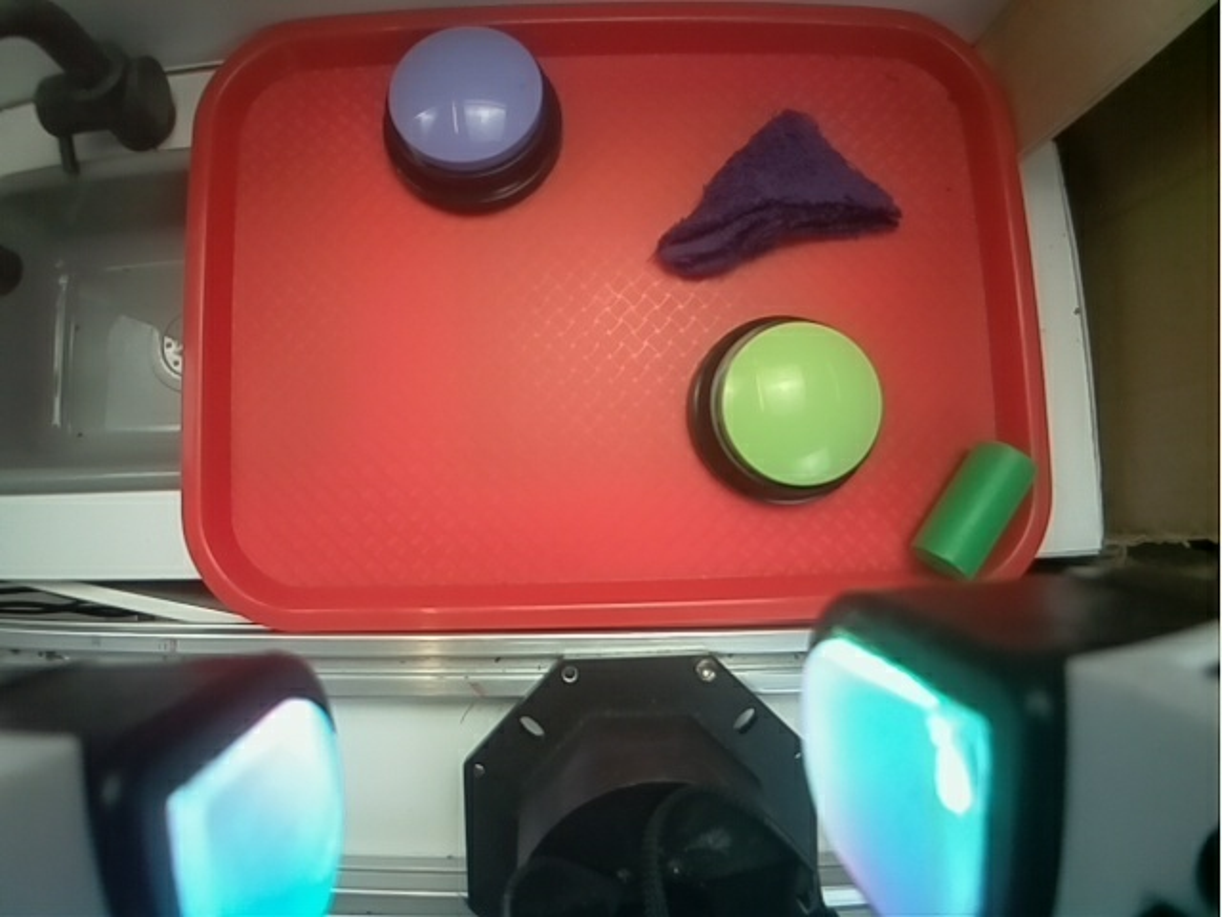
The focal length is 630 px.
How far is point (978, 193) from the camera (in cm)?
31.0
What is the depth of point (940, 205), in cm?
31.2
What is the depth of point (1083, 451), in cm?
31.1
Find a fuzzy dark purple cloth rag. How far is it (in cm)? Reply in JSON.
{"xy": [787, 190], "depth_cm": 28.4}
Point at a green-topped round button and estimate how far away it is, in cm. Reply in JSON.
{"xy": [795, 392], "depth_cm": 27.0}
